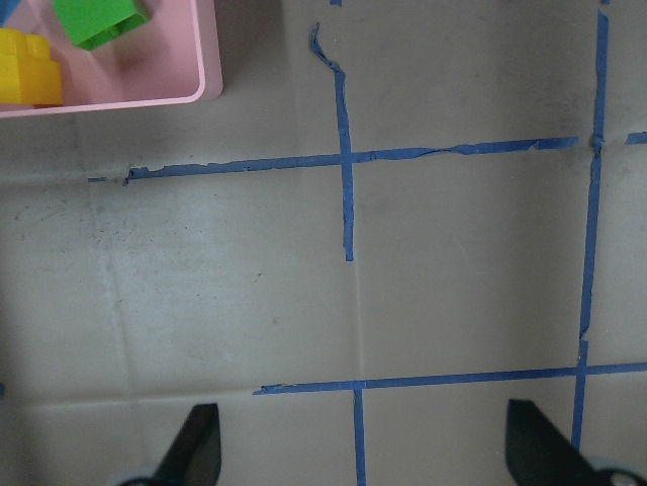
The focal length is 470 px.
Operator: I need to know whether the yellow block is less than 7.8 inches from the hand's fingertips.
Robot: no
